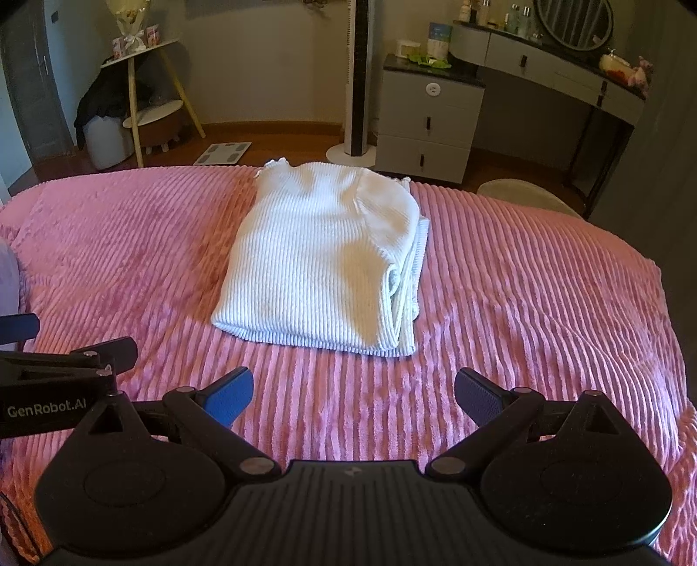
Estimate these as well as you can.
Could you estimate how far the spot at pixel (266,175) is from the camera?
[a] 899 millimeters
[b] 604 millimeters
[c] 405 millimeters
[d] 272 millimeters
c
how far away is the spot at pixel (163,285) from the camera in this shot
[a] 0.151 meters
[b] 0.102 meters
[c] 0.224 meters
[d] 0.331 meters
d
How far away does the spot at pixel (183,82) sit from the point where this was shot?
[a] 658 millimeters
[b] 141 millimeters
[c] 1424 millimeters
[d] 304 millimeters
c
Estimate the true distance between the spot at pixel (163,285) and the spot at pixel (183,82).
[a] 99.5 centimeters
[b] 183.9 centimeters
b
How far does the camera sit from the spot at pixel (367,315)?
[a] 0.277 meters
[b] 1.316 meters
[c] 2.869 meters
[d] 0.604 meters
a
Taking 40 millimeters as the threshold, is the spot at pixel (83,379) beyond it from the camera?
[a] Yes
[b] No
a
